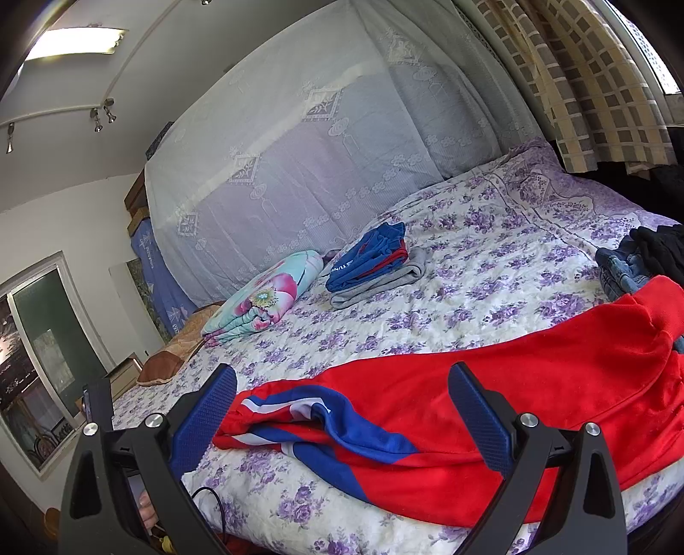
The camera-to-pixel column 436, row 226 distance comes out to 0.751 m.
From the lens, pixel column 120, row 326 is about 1.412 m away.
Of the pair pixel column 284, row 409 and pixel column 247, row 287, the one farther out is pixel column 247, row 287.
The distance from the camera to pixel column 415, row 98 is 0.704 m.
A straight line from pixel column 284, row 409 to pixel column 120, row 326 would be 1.951 m long.
